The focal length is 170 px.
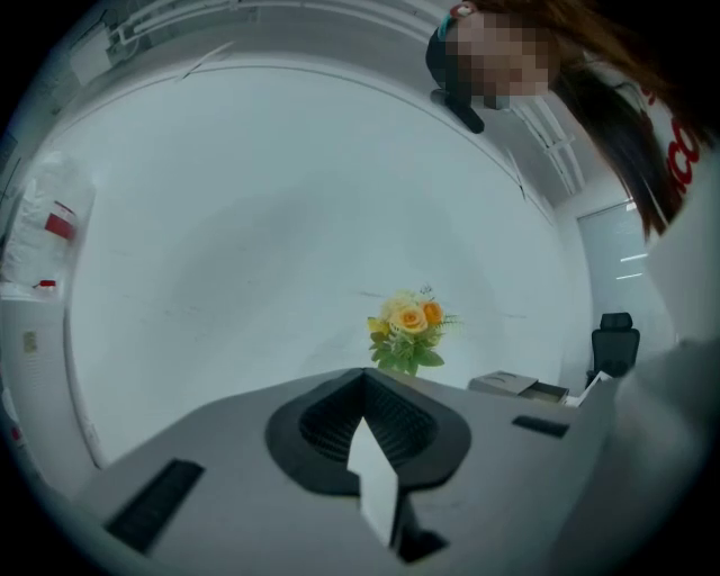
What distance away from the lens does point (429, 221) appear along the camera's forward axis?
51.7 centimetres

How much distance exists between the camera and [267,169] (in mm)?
366

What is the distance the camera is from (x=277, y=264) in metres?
0.36

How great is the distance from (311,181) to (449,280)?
0.51 metres

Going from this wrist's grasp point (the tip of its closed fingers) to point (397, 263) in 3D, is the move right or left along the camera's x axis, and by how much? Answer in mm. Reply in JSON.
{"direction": "right", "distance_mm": 90}

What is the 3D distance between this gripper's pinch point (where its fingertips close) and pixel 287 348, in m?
0.30

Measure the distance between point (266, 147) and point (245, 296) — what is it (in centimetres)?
42.5

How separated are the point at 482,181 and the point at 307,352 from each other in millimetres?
1083

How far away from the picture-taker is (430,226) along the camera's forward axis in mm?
515

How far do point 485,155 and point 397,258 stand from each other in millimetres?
1097

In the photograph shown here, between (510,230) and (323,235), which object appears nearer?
(323,235)

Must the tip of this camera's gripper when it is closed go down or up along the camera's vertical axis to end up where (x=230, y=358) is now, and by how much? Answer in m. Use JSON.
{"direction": "down", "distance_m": 0.103}

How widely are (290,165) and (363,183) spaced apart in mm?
213

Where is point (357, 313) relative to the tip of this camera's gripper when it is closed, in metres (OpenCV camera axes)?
(-0.019, 0.011, 0.295)

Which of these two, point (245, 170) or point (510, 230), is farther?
point (510, 230)

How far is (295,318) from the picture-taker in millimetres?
358

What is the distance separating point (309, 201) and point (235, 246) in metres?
0.21

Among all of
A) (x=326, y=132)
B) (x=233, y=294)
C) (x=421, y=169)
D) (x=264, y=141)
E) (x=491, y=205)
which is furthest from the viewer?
(x=491, y=205)

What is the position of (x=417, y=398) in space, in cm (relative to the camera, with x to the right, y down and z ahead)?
(2.4, 4.7, 6.2)

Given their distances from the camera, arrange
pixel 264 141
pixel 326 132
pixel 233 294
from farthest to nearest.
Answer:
pixel 326 132
pixel 264 141
pixel 233 294

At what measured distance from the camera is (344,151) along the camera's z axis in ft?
1.47

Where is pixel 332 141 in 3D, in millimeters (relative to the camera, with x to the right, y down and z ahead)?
(-94, -465, 438)

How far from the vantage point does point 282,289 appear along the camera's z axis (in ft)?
1.17

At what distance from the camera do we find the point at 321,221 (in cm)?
40.1

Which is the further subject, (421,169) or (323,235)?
(421,169)

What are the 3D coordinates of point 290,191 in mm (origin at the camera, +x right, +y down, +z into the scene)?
(-182, -243, 382)

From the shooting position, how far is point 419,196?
0.52 metres
